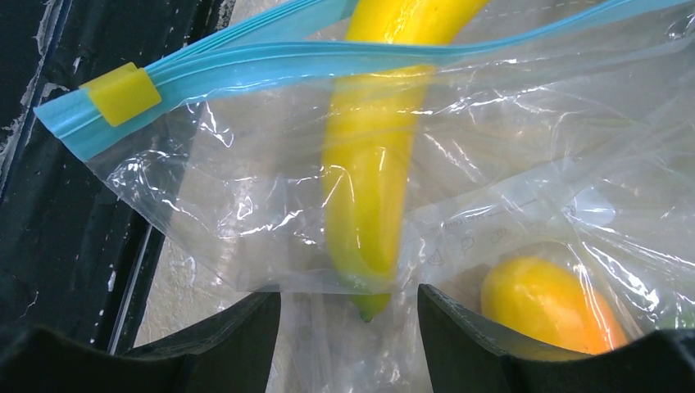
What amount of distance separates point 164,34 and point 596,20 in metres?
0.220

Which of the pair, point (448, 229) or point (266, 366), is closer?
point (266, 366)

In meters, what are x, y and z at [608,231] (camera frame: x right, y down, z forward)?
(0.127, 0.015, 0.176)

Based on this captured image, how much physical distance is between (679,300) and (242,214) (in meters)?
0.220

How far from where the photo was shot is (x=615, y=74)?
0.181 m

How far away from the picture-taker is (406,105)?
129 mm

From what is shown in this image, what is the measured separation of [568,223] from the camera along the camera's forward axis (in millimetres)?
176

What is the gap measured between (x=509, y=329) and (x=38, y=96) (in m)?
0.224

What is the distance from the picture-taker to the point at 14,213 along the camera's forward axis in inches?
6.64

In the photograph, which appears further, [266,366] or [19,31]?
[19,31]

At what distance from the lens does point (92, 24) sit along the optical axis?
173mm

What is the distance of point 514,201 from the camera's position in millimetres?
177

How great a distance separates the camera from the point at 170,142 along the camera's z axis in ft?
0.560

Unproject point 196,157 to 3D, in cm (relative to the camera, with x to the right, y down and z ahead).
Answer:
(-7.6, -2.1, 17.2)

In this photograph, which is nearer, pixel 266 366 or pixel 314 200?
pixel 266 366

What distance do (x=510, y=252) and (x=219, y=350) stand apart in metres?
0.147

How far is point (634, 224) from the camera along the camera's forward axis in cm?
17.7
